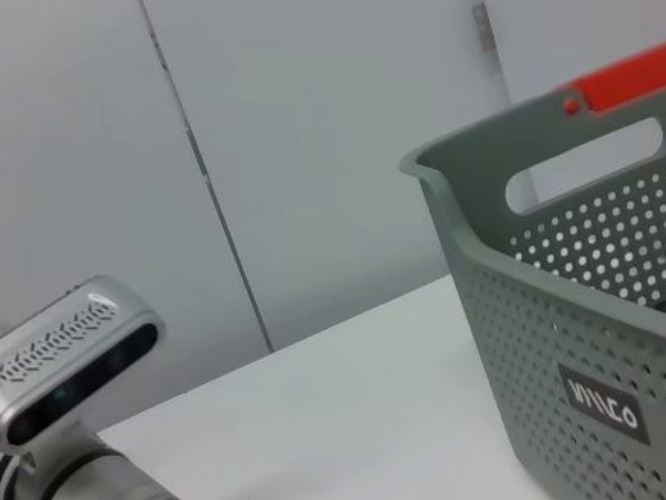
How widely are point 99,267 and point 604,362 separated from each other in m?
0.597

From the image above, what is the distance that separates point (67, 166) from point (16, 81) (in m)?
0.088

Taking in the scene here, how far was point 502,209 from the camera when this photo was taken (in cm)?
55.6

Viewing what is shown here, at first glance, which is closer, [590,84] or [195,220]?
[590,84]

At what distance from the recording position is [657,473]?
37.2cm

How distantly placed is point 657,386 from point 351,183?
0.576m

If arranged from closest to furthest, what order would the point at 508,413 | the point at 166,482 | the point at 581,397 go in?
1. the point at 581,397
2. the point at 508,413
3. the point at 166,482

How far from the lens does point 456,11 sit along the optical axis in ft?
2.871

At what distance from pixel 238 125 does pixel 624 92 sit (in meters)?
0.397

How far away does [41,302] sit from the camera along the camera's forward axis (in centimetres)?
86.7

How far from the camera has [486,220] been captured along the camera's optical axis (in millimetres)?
551

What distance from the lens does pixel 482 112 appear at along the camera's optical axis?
905 mm

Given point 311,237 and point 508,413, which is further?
point 311,237

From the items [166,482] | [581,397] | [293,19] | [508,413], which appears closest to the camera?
[581,397]

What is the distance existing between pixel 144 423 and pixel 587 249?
0.408 metres

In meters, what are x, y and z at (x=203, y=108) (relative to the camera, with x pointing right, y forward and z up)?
(-0.121, 0.854, 0.132)

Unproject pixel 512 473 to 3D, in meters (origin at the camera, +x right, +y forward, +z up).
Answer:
(0.104, 0.544, -0.129)

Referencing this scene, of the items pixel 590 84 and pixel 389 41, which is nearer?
pixel 590 84

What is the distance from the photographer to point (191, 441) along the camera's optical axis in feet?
2.371

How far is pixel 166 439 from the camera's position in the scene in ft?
2.425

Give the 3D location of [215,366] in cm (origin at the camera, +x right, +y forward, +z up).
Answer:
(-11.7, 91.9, -11.6)

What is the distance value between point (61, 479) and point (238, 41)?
0.506 m

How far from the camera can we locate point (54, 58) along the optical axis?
0.816 meters
